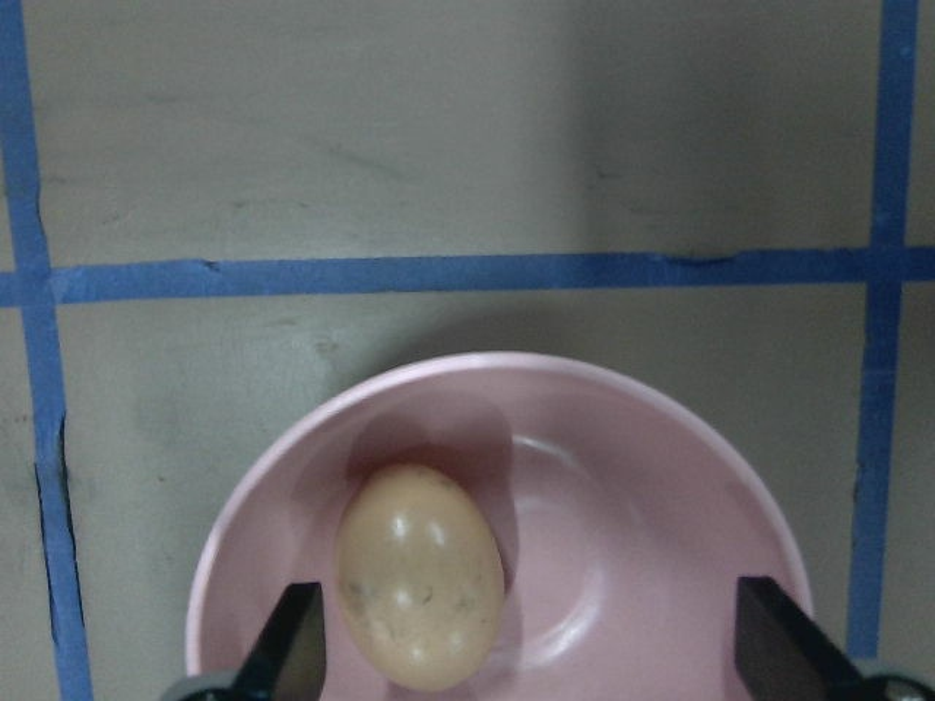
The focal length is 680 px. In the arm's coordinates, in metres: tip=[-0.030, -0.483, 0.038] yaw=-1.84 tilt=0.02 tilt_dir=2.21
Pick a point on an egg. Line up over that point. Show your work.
Egg: at (420, 568)
Going straight down, the gripper lands at: (517, 544)
Gap right in the picture ≈ -0.024 m
Gap up in the picture ≈ 0.006 m, after correcting for the viewing angle (in raw pixels, the point is below the landing spot)
Picture right, in the arm's axes = (cos(yaw), sin(yaw)) = (cos(-1.84), sin(-1.84)) = (-0.266, -0.964)
Picture up, in the arm's axes = (-sin(yaw), cos(yaw)) = (0.964, -0.266)
Move = gap right × picture right + gap up × picture up = -0.024 × (-0.266, -0.964) + 0.006 × (0.964, -0.266) = (0.012, 0.022) m
Target = tip + move = (-0.030, -0.483) + (0.012, 0.022) = (-0.018, -0.461) m
Length of the move = √(0.012² + 0.022²) = 0.025 m
Lined up before the move (within 0.02 m)? 0.025 ≥ 0.02, so no
